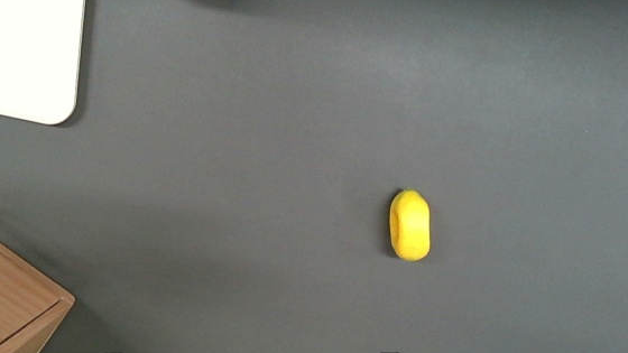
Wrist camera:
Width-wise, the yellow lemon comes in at 4cm.
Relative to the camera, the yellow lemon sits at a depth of 48cm.
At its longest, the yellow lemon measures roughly 8cm.
